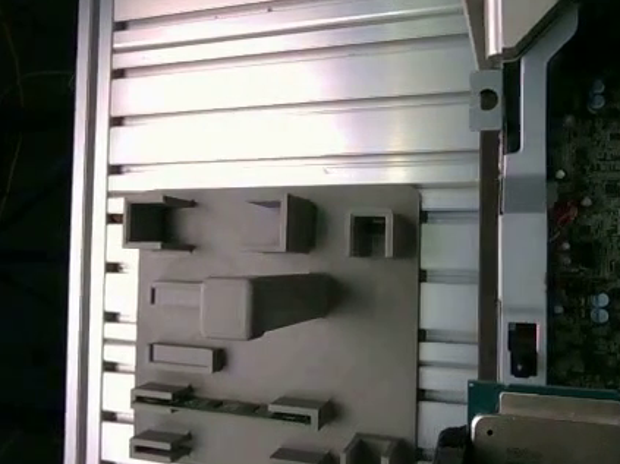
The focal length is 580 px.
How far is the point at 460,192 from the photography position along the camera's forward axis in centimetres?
34.5

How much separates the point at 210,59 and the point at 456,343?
25.4 centimetres

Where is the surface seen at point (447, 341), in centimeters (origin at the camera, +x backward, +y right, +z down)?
(-34.7, 8.3, 6.6)

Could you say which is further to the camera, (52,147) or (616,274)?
(52,147)

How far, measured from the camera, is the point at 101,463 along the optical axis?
16.55 inches

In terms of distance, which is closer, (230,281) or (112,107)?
(230,281)

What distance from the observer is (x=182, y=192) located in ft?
1.34

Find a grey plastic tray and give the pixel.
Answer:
[271, 330]

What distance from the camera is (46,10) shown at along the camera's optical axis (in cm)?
150.0

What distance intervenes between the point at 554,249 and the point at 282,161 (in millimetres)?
180

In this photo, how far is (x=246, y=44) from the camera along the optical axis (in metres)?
0.40

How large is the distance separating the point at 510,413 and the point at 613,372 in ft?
0.60

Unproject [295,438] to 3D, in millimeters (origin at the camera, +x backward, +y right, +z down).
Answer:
(-365, -9, 130)

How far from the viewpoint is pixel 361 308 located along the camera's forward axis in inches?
14.14

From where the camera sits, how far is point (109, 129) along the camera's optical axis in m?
0.44

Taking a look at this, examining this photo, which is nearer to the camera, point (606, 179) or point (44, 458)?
point (606, 179)

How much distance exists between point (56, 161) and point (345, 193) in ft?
4.31

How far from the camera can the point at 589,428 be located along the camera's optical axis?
0.14 metres
